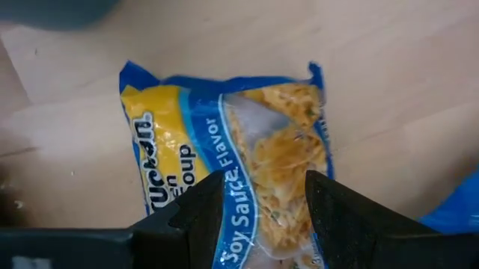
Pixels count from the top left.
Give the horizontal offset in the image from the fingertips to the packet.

0.042 m to the left

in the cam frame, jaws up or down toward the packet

Up

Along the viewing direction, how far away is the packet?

0.133 m

